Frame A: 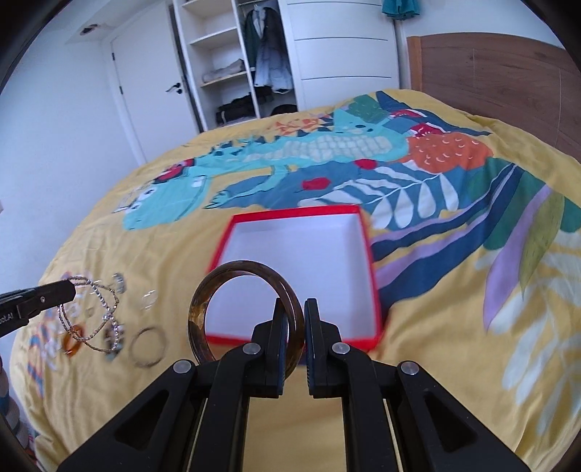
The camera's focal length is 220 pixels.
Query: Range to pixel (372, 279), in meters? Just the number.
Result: 0.235
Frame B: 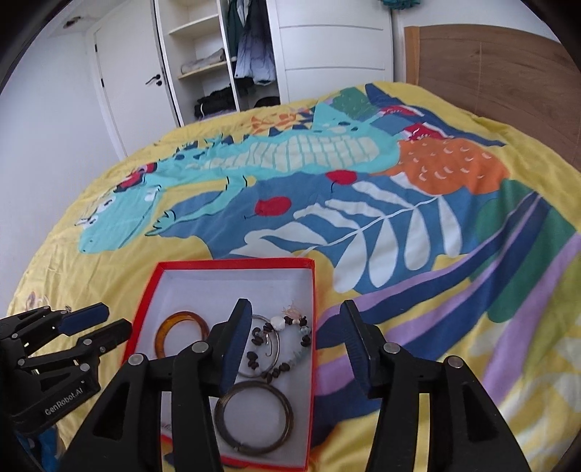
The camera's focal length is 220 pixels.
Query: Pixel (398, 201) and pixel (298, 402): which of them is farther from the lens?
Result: pixel (398, 201)
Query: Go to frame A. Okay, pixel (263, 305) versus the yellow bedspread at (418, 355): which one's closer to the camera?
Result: yellow bedspread at (418, 355)
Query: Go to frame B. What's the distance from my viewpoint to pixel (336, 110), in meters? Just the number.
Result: 0.712
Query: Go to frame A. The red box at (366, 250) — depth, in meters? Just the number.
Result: 0.267
